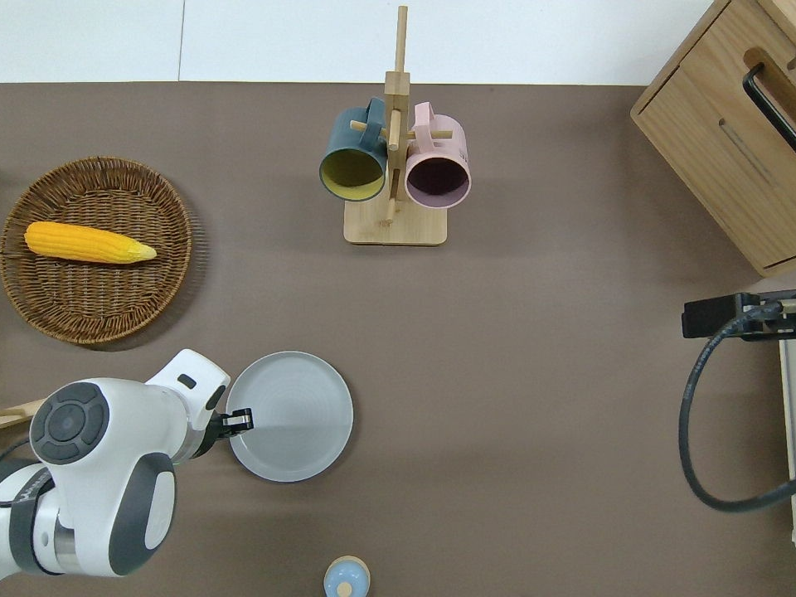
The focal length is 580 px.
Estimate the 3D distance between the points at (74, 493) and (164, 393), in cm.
13.4
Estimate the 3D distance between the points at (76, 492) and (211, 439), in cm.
20.6
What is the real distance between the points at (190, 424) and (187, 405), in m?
0.020
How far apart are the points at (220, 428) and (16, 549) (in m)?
0.238
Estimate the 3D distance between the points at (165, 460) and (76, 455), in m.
0.090
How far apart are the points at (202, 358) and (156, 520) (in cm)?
18.1
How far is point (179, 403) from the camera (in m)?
0.604
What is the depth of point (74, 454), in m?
0.473
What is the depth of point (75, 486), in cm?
48.1
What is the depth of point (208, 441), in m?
0.680
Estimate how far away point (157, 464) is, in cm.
53.5
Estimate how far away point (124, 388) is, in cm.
52.5
